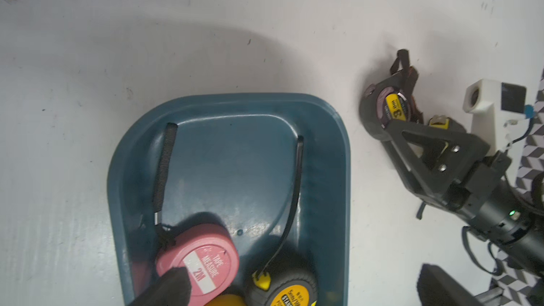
How far must the end effector move forward until its tips are level with the black tape measure at pixel (282, 285)? No need to be exact.
Roughly 7 cm
Is the black strap at pixel (299, 143) on the gripper's line, within 4.7 cm? Yes or no?
Yes
In the wrist view, how should the gripper be shifted to sit in line with the black tape measure at pixel (282, 285)? No need to be exact.
0 cm to the left, then 13 cm down
